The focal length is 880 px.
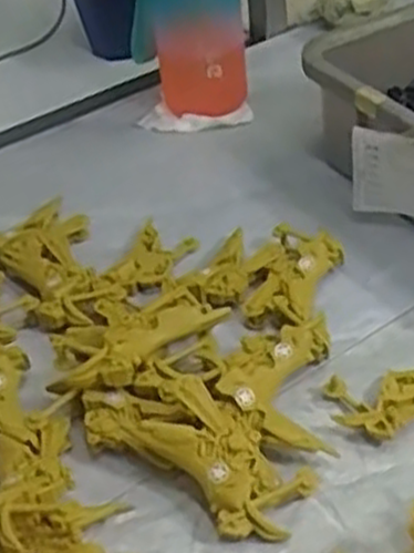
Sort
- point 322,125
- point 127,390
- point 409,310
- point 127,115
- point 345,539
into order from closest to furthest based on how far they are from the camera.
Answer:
point 345,539 < point 127,390 < point 409,310 < point 322,125 < point 127,115

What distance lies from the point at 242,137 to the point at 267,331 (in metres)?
0.268

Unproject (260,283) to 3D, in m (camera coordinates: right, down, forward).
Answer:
(0.037, 0.005, 0.612)

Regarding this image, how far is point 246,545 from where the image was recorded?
464 mm

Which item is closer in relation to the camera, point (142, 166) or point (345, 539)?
point (345, 539)

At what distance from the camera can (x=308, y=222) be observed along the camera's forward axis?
2.318 ft

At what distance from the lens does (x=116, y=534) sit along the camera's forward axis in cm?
48.2

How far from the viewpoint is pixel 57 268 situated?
64.3 cm

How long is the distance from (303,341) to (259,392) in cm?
5.0

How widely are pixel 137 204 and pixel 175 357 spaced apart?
0.733 feet

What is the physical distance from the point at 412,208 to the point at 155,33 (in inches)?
12.61

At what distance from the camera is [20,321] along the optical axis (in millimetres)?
619

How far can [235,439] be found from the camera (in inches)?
19.04

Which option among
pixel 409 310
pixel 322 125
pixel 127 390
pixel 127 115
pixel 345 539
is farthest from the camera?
pixel 127 115

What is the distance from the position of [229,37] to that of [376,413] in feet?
1.409

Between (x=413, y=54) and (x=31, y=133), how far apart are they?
36.3cm

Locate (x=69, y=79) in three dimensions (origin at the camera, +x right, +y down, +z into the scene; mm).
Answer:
(-157, -226, 1023)

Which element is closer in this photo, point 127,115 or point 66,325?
point 66,325

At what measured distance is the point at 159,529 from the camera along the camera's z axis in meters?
0.481

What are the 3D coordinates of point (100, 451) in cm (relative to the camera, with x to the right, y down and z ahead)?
(-6.3, 10.4, 52.9)

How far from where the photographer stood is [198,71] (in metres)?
0.807

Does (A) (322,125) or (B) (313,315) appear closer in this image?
(B) (313,315)

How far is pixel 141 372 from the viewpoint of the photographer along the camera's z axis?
541mm
